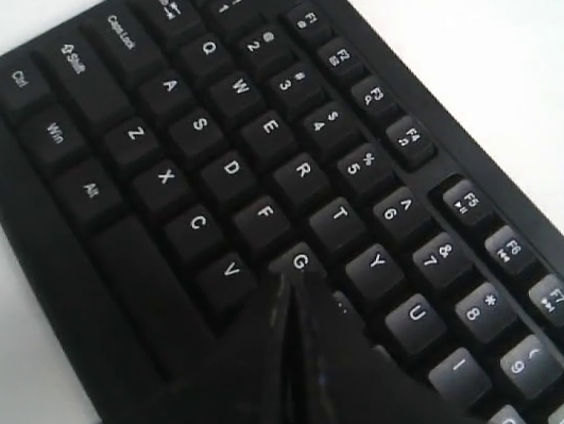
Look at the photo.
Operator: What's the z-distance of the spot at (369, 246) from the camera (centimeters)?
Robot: 16.4 centimeters
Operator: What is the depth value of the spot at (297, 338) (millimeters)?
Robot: 100 millimeters
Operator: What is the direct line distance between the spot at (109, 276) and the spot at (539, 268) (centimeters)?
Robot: 13.1 centimeters
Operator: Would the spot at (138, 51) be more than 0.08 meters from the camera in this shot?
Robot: Yes
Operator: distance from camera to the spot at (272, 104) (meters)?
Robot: 0.179 meters
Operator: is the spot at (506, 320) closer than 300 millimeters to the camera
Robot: Yes
